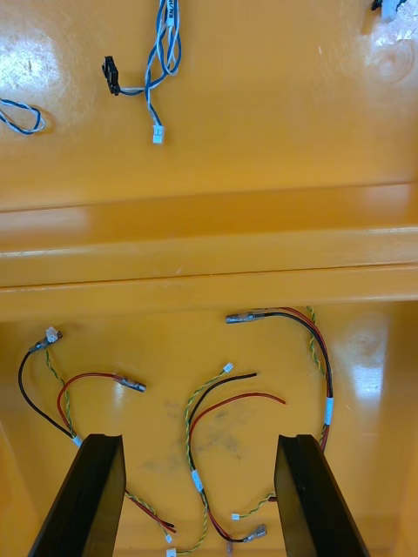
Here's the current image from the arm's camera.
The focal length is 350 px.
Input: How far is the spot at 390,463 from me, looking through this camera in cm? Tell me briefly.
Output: Maybe 25.2 cm.
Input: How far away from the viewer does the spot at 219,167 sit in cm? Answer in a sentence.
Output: It's 17.5 cm away.
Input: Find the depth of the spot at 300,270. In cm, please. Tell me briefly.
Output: Approximately 12.9 cm.
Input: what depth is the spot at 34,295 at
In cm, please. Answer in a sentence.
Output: That's 13.6 cm.
